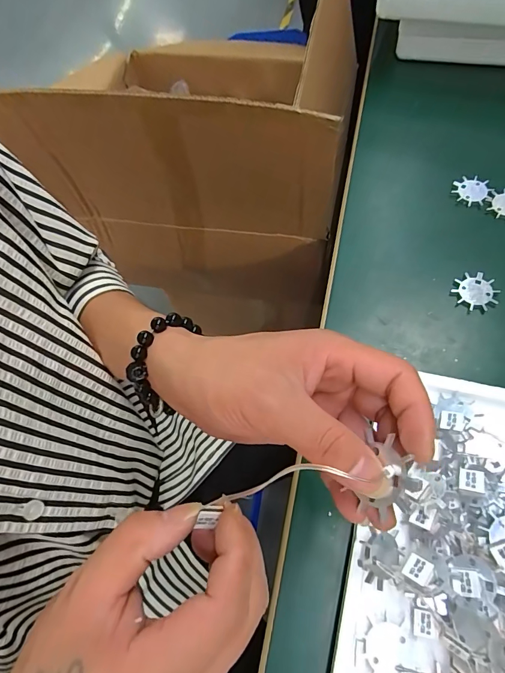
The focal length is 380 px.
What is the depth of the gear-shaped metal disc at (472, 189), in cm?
40.8
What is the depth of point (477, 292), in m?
0.358
